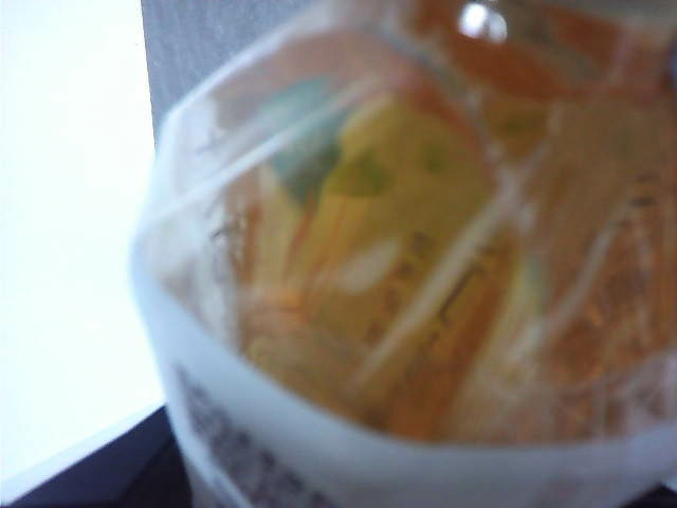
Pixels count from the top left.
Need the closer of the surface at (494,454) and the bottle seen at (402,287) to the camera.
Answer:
surface at (494,454)
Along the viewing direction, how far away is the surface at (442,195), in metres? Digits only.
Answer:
0.25
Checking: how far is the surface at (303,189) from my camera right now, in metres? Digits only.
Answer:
0.24
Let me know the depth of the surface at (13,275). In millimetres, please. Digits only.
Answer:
559
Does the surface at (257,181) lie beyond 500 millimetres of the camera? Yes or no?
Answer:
No
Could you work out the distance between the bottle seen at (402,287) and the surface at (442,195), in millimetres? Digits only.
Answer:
59
